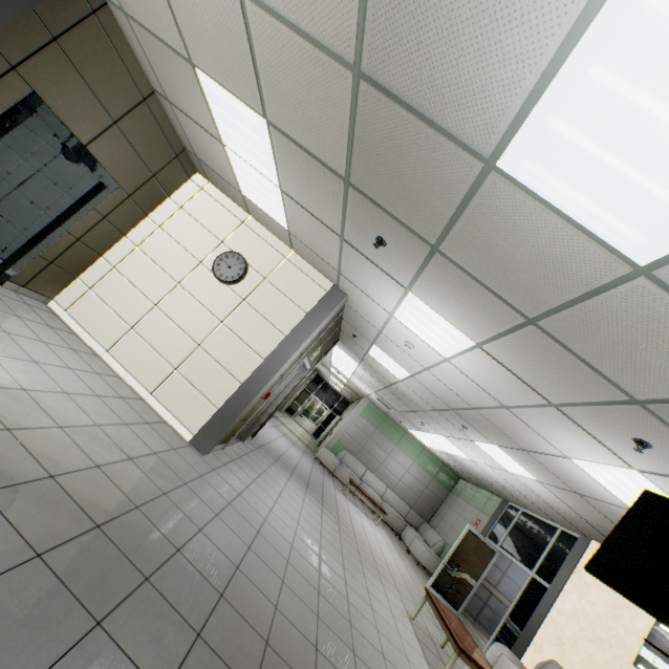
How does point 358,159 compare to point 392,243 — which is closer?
point 358,159

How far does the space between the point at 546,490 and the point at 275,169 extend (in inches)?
283

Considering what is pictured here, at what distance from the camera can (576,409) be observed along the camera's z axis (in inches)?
133

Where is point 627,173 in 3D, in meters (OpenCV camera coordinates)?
(1.31, -0.72, 1.51)

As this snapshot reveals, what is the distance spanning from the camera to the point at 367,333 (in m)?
6.52

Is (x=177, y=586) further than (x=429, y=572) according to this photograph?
No

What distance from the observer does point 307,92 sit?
8.23 feet

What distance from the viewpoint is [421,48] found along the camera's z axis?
1703mm

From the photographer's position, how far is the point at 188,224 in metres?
5.77

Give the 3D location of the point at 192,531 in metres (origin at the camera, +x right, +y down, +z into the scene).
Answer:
(-1.33, 1.84, 3.14)

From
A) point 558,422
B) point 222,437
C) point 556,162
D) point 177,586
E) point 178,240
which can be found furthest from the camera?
point 178,240

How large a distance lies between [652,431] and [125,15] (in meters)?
6.40

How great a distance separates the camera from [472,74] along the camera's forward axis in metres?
1.63

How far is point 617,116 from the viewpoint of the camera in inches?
54.2

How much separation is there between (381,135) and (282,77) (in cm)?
96

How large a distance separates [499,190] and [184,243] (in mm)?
5147

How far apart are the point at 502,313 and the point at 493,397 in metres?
2.12

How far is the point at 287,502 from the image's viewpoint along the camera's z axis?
6054 millimetres

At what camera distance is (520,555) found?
327 inches

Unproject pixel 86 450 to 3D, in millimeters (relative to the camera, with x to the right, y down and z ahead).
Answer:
(-2197, 1026, 2970)

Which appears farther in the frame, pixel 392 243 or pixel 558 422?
pixel 558 422

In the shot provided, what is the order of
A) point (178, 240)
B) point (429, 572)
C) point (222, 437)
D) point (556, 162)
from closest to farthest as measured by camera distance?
point (556, 162) → point (222, 437) → point (178, 240) → point (429, 572)

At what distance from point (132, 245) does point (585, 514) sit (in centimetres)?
904
